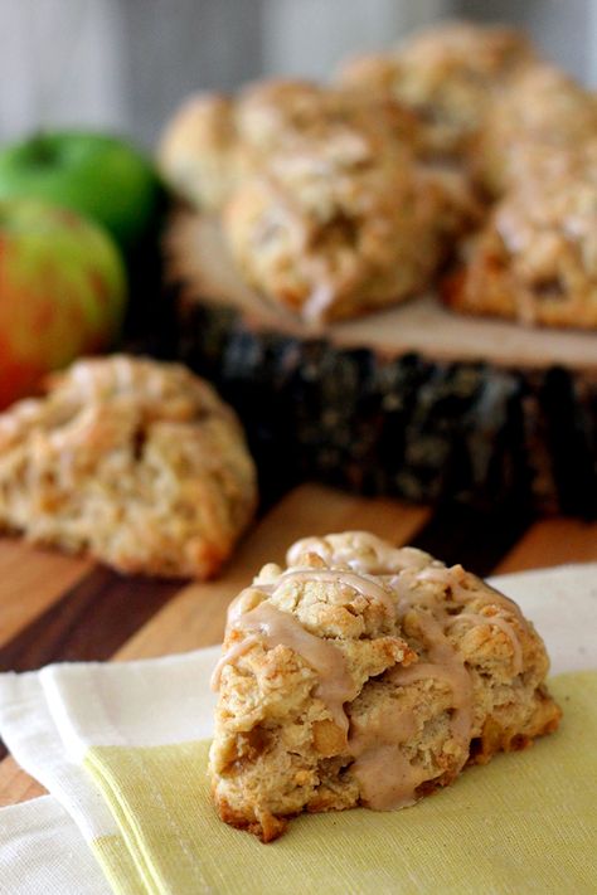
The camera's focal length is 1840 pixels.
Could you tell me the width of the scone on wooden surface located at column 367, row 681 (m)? 0.085 m
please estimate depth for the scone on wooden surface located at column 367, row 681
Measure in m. 0.471 m
